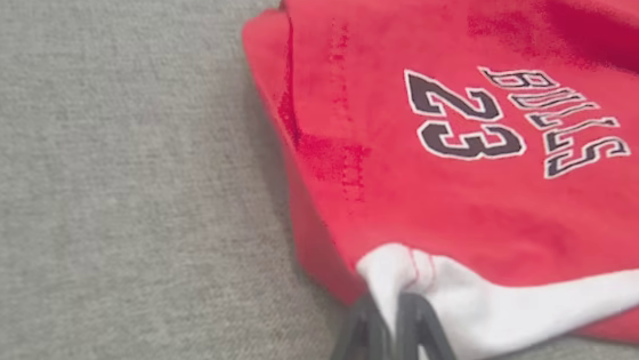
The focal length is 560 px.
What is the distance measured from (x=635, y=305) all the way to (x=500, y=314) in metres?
0.039

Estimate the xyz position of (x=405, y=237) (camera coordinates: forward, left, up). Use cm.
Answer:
(12.4, -1.9, -1.2)

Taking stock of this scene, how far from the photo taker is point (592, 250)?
0.128 meters

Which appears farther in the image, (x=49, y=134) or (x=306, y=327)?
(x=49, y=134)

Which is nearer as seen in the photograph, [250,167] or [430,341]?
[430,341]

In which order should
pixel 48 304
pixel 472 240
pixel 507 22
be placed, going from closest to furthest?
pixel 48 304 < pixel 472 240 < pixel 507 22

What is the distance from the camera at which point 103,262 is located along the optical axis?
115mm

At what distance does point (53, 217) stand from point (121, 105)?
0.038 metres

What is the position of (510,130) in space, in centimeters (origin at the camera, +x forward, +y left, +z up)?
(16.1, -5.5, 1.5)

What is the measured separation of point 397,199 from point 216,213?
4.1 cm

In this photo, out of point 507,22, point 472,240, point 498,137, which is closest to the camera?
point 472,240

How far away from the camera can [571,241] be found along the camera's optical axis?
12.8 centimetres

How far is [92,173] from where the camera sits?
0.131m

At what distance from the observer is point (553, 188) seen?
142 millimetres

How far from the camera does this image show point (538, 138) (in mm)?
158

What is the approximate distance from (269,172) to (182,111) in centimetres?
2.8

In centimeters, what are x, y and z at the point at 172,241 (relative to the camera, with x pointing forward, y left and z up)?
(12.1, 3.0, -1.3)

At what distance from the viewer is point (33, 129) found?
0.451 feet

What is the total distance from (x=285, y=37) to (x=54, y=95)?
0.058 metres

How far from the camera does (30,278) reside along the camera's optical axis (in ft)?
0.362

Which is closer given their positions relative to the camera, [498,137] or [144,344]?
[144,344]

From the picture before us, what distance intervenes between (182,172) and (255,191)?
0.017m

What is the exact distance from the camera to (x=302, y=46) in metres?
0.158
